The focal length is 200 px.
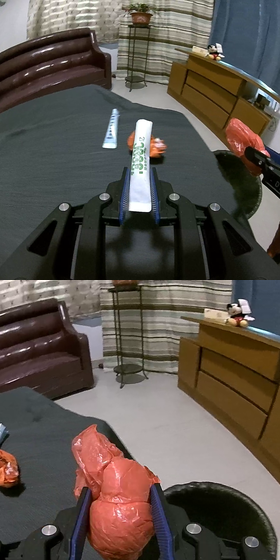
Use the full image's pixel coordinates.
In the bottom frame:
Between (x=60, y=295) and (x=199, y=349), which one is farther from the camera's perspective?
(x=60, y=295)

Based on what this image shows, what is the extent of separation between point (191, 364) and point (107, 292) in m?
1.241

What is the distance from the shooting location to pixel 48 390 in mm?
1616

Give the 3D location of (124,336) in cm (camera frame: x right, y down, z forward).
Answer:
(-14.4, -88.1, 196.4)

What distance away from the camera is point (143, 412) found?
4.879ft

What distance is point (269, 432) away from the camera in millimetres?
915

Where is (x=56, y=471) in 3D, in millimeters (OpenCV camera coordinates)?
(-103, 61, 224)

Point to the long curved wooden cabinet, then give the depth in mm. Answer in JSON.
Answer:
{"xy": [262, 380], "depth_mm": 898}

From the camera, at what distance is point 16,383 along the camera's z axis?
1410 millimetres

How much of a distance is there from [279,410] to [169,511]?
3.358ft

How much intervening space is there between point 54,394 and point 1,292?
144.5cm

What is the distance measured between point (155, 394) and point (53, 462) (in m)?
1.546

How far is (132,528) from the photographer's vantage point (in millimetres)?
82

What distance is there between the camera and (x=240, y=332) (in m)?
0.884

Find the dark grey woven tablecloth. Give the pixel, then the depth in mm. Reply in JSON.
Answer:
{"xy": [40, 452], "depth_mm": 252}

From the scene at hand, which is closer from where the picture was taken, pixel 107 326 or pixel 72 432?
pixel 72 432

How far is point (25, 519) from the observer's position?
161 millimetres

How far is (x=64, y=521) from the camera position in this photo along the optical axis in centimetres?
7.5
